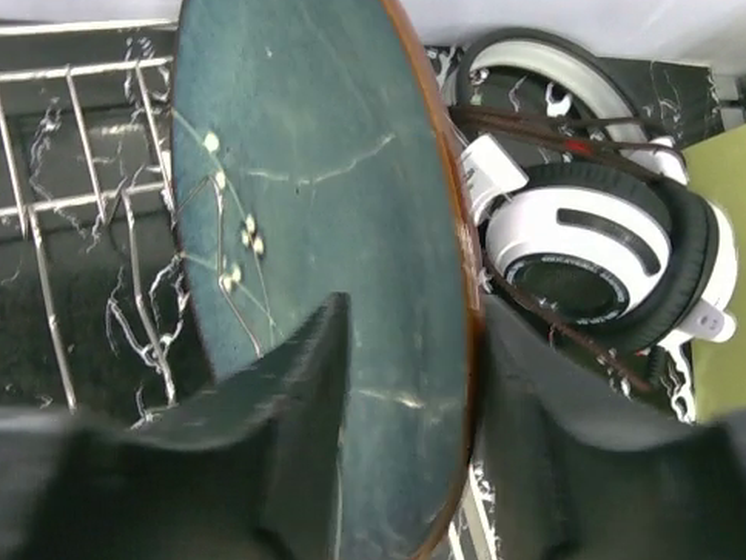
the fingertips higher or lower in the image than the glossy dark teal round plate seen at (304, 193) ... lower
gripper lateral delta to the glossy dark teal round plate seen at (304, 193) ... 31 millimetres left
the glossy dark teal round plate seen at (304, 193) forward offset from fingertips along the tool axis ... 41 millimetres
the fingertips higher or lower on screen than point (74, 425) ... higher
